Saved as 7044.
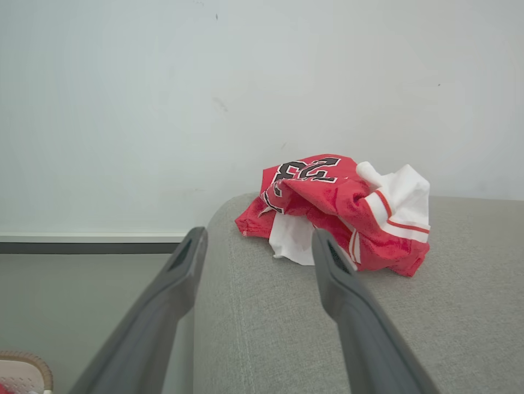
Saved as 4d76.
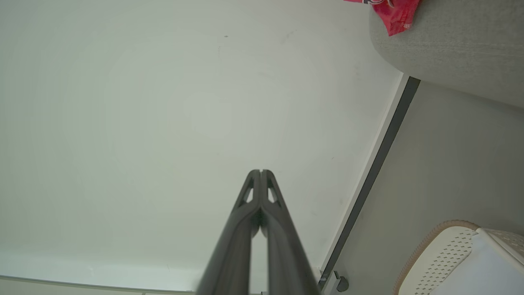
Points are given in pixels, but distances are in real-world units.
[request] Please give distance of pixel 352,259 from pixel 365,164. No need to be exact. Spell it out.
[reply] Forty-five centimetres.
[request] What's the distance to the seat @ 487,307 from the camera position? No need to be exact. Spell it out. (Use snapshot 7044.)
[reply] Twenty-four centimetres.
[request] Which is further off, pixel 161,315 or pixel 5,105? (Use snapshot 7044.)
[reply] Pixel 5,105.
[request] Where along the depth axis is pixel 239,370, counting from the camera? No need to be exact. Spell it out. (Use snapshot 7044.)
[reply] Twenty-two centimetres.
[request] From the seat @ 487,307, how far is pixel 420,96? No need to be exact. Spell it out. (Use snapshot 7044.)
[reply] Fifty-seven centimetres.
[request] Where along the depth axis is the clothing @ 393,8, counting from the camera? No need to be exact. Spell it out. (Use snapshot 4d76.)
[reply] Twenty-four centimetres.
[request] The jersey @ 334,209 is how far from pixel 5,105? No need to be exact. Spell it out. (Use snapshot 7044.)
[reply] Sixty-nine centimetres.
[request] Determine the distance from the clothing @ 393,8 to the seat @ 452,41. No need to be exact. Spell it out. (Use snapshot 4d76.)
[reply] Eight centimetres.
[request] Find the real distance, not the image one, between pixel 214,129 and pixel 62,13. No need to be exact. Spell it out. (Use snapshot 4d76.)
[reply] Forty-nine centimetres.
